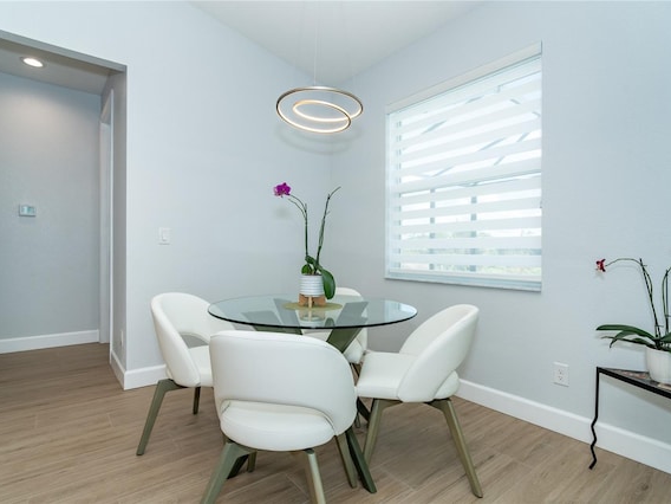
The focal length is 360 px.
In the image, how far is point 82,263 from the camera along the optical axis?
13.1 feet

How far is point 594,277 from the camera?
2.01 metres

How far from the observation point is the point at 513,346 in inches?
93.4

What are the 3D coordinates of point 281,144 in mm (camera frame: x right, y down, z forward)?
(-524, -1041, 3522)

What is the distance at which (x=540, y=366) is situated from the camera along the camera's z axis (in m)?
2.24

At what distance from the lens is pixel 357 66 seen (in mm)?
3458

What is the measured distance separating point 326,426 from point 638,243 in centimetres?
181

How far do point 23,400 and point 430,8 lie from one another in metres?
3.98

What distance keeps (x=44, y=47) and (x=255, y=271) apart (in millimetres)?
2188

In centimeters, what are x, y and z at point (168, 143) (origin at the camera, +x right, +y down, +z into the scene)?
(-133, -86, 286)

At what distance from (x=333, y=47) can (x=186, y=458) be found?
3272mm

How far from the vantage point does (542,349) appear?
223 cm

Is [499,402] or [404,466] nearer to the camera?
[404,466]

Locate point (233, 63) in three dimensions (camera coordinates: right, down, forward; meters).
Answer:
(-0.91, -1.67, 3.20)

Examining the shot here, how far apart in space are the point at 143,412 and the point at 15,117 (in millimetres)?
3302

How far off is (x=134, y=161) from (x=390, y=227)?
2.13m

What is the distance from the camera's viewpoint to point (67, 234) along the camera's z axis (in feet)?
12.8

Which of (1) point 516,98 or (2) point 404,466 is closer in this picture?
(2) point 404,466

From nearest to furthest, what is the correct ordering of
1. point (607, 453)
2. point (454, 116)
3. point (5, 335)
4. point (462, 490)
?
point (462, 490) < point (607, 453) < point (454, 116) < point (5, 335)

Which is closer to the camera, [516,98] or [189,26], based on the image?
[516,98]

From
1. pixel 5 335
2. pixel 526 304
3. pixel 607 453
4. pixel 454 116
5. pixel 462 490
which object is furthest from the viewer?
pixel 5 335

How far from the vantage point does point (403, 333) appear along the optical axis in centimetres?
312

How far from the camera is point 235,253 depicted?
3.26 metres
